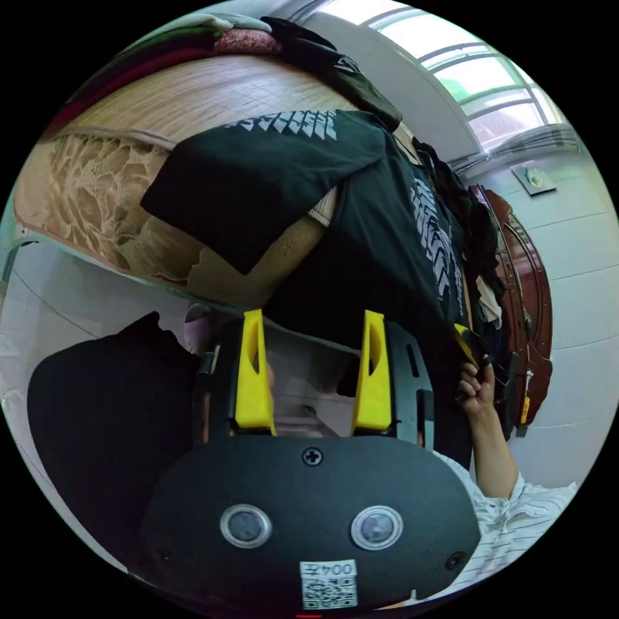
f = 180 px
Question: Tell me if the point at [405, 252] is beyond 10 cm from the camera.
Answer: Yes

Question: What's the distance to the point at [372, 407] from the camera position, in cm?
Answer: Approx. 6.5 cm

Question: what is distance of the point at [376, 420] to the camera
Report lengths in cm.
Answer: Approx. 6.1 cm

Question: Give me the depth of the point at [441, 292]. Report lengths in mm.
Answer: Approx. 317 mm

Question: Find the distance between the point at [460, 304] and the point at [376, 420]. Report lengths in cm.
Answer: Approx. 54.8 cm

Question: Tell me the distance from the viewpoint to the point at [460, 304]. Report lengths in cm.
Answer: Approx. 42.6 cm

